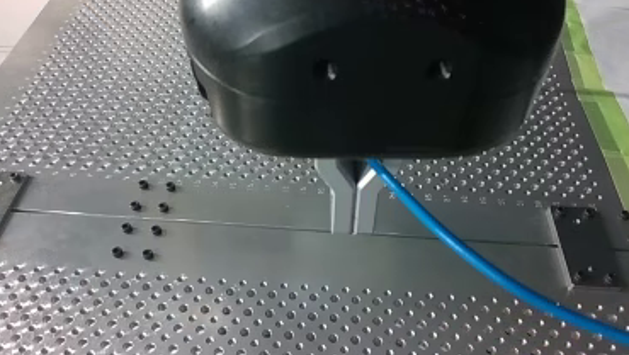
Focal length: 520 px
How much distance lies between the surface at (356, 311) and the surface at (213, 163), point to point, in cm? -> 24.4 cm
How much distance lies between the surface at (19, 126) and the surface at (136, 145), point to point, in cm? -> 15.2 cm
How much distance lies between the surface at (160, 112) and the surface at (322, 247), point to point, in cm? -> 28.7 cm
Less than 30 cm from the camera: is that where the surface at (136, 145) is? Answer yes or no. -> no
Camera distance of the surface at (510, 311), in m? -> 0.481 m
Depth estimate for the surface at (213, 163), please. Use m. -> 0.601 m
